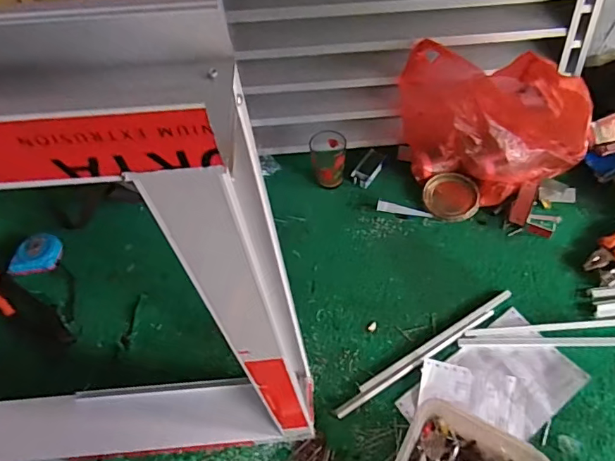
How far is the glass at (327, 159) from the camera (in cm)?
87.6
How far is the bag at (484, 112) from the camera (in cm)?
78.8
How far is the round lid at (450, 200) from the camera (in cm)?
85.5
